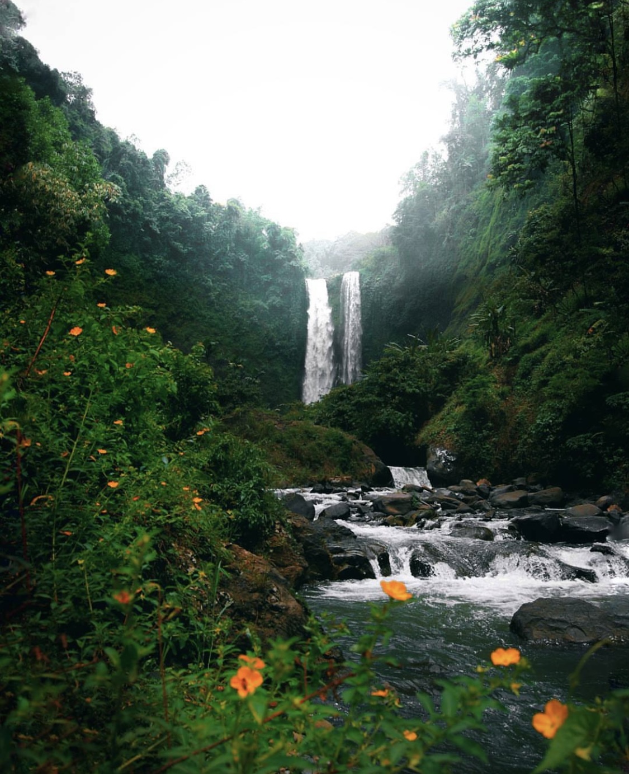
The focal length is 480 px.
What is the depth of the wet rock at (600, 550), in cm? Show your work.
Edge pixels: (590, 548), (614, 551)
Real span ≈ 39.2 cm
Span in pixels = √((614 - 590)² + (551 - 548)²) = 24 px
Depth = focal length × real span / span in pixels = 480 × 39.2 / 24 = 784.0 cm
